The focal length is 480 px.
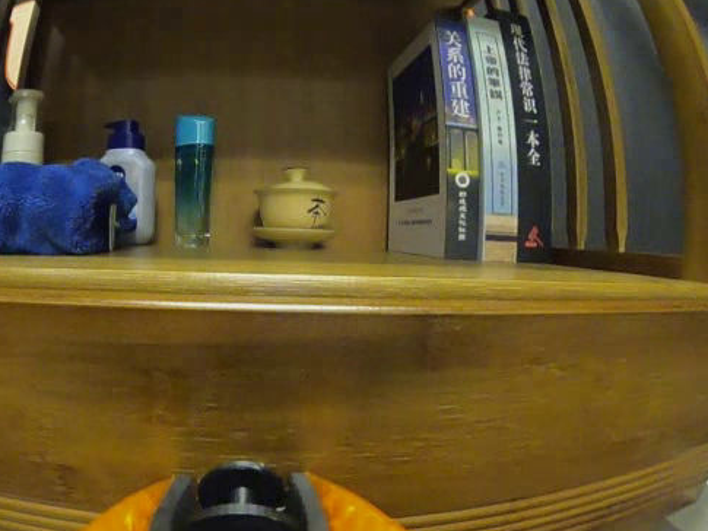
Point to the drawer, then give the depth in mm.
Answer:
(244, 393), 170 mm

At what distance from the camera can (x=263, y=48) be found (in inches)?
20.64

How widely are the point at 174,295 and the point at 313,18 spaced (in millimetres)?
524

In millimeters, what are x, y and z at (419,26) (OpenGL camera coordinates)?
(106, 358, -556)

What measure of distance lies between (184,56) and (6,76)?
0.217 m

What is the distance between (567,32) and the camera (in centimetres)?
36.8

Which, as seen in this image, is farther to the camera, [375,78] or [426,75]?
[375,78]

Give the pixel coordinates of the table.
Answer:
[244,273]

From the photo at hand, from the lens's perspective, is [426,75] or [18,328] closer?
[18,328]

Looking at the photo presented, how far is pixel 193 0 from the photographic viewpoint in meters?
0.501

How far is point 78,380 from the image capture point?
156 mm

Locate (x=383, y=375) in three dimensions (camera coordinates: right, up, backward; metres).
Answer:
(0.013, -0.049, -0.182)

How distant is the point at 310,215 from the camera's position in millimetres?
463

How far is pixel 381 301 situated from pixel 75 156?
19.06 inches

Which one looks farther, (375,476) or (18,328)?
(375,476)

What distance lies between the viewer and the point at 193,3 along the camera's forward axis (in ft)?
1.646

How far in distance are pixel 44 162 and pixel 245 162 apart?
0.251 m

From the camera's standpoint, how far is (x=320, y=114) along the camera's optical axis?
1.779ft

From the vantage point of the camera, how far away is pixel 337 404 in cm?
17.8
